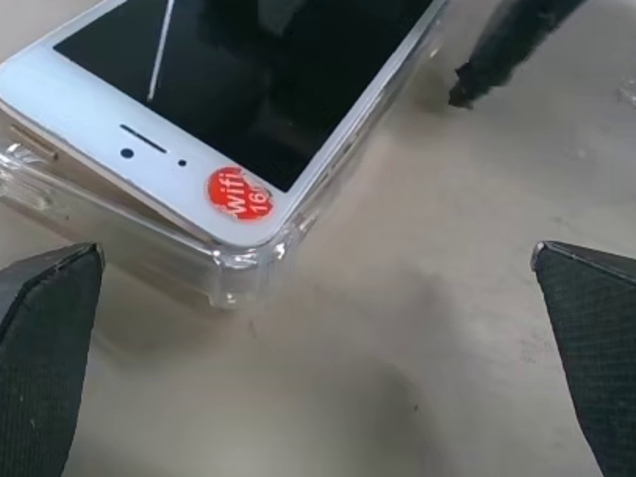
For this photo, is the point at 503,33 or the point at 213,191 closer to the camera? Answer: The point at 213,191
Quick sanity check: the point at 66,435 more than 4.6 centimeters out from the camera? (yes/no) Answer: Yes
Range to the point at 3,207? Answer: 11.0 centimeters
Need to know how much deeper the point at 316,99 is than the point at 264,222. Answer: 2.3 centimeters
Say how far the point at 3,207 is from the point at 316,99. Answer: 6.4 centimeters
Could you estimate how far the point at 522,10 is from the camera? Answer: 14.5 centimeters
